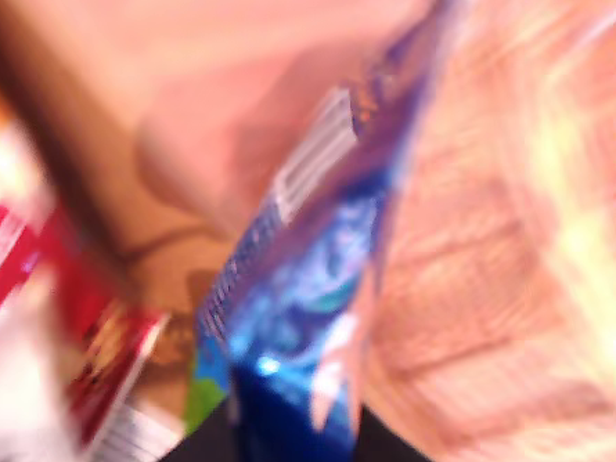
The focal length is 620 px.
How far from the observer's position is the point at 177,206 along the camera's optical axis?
23.8cm

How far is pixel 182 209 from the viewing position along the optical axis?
9.40 inches

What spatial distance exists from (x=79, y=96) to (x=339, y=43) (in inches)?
5.71

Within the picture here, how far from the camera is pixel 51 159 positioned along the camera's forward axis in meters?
0.215

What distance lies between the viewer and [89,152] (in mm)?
223

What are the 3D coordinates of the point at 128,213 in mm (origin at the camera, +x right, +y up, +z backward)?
(-66, 6, -225)

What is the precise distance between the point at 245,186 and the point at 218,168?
0.046 feet

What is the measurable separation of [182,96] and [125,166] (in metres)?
0.043

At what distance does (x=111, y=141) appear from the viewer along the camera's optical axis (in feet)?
0.754

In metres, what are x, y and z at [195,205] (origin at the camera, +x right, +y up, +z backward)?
(-0.044, 0.010, -0.243)

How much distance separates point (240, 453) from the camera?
90 mm

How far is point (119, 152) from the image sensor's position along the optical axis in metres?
0.230

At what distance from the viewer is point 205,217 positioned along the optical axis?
0.243 meters

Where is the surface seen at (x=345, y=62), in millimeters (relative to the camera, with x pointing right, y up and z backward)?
(19, 85, -319)

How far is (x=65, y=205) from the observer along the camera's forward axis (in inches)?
8.38

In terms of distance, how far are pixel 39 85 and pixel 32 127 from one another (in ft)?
0.057

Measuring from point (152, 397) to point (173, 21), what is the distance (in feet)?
0.510

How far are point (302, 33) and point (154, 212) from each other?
13.0 centimetres
